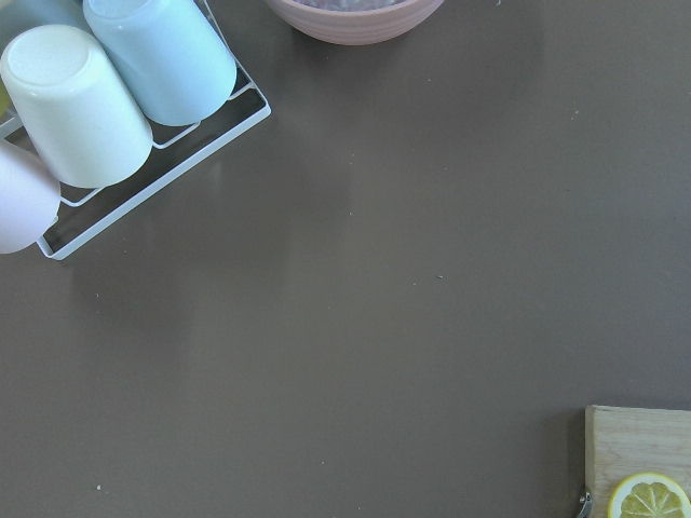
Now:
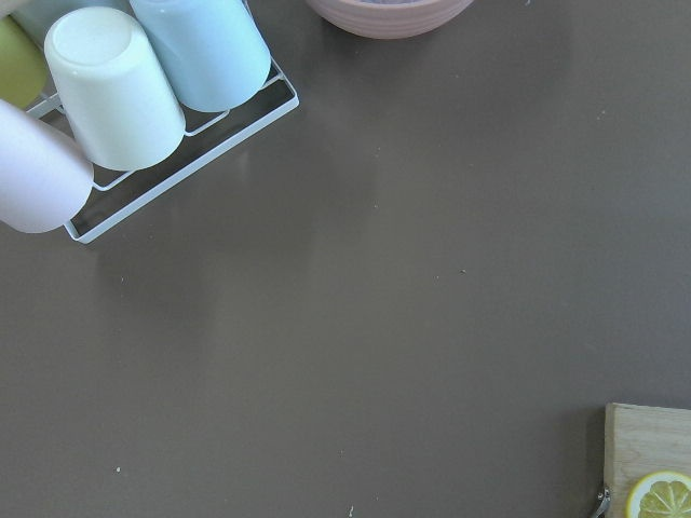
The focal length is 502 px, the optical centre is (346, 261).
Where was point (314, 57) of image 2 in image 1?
[285, 65]
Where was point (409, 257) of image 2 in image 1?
[386, 264]
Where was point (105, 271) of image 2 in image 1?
[80, 287]
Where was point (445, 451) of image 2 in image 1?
[426, 459]
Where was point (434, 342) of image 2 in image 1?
[412, 349]
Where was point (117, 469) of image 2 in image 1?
[97, 487]
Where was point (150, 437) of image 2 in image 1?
[130, 454]
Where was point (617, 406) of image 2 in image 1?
[596, 408]
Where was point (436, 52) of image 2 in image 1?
[408, 56]
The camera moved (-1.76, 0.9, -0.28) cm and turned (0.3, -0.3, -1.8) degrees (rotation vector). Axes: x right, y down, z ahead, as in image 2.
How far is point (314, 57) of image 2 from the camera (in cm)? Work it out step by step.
Match in image 1: (285, 65)
Lens distortion: small
With the camera's turn undone = (285, 65) rotated by (-0.3, 0.3, 1.8) degrees = (294, 66)
Disparity in x = 294 − 314 = -20 px
Pixels from centre = 294 − 346 = -52 px
Depth = (focal length × move right − pixels from centre × move ahead) / disparity = (502 × (-1.76) − (-52) × (-0.28)) / (-20) = (-883.52 − 14.56) / (-20) = -898.08 / (-20) = 44.9 cm
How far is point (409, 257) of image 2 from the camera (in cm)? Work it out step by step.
Match in image 1: (386, 264)
Lens distortion: small
With the camera's turn undone = (386, 264) rotated by (-0.3, 0.3, 1.8) degrees = (388, 268)
Disparity in x = 388 − 409 = -21 px
Pixels from centre = 388 − 346 = 42 px
Depth = (focal length × move right − pixels from centre × move ahead) / disparity = (502 × (-1.76) − 42 × (-0.28)) / (-21) = (-883.52 − (-11.76)) / (-21) = -871.76 / (-21) = 41.5 cm
